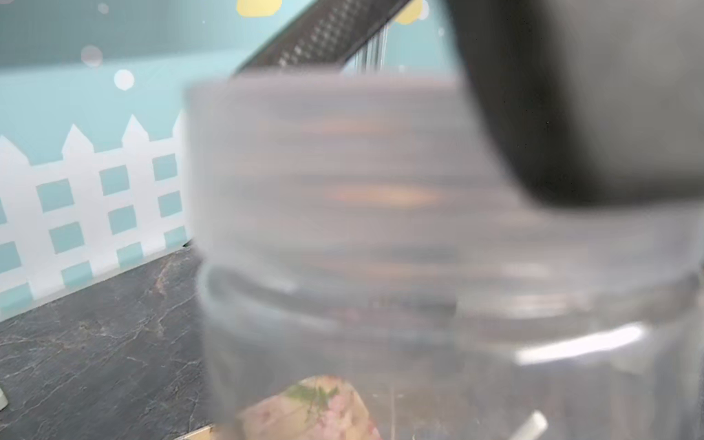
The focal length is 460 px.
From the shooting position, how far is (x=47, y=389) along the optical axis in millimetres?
467

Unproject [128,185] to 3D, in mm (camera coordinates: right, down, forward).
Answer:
(-264, -37, 631)

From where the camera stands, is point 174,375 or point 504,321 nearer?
point 504,321

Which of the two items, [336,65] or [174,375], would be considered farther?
[174,375]

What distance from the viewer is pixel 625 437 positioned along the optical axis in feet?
0.227

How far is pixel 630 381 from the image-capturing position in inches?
2.71

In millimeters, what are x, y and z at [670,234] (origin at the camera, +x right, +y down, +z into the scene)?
(43, 2, 55)

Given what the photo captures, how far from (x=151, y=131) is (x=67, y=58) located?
0.364 ft

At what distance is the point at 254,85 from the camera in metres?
0.049

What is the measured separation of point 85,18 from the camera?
541mm

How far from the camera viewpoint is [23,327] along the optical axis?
532 mm

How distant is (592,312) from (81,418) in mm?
490

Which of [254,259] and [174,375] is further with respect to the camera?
[174,375]

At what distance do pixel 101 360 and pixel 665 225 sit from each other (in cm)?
53.9

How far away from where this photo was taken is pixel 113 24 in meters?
0.559

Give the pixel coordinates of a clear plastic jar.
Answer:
(451, 359)

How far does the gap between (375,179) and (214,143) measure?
17 mm

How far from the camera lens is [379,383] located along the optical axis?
53 mm
